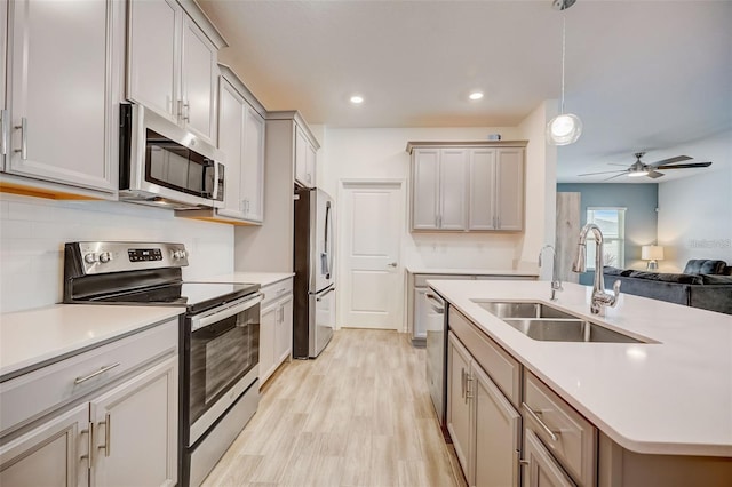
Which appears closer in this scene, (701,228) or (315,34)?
(315,34)

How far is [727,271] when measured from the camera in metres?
6.21

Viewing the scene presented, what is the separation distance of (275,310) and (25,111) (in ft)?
6.78

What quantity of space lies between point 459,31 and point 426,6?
0.40m

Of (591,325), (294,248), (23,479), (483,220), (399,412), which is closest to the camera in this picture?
(23,479)

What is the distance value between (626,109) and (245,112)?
14.1 ft

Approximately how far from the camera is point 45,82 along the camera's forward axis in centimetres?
121

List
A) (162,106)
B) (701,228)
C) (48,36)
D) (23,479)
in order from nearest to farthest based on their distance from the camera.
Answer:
(23,479) → (48,36) → (162,106) → (701,228)

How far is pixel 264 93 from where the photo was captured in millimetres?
3756

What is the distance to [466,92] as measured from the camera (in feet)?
11.7

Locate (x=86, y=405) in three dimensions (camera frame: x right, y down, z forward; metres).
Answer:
(-0.86, 0.50, 1.05)

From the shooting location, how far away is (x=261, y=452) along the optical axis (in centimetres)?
195

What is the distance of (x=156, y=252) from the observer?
2139 mm

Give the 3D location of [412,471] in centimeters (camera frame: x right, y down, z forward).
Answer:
(25, 121, 180)

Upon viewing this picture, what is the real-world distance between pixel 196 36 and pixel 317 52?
1083mm

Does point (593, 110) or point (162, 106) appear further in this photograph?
point (593, 110)

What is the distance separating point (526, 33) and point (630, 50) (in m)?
0.97

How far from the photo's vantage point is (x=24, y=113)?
114cm

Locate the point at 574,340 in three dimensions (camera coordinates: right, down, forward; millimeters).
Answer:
(961, 445, 1562)

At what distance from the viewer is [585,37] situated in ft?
8.55

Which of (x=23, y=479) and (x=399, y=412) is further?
(x=399, y=412)

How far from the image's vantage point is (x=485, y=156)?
14.0 feet

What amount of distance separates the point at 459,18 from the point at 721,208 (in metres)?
7.50
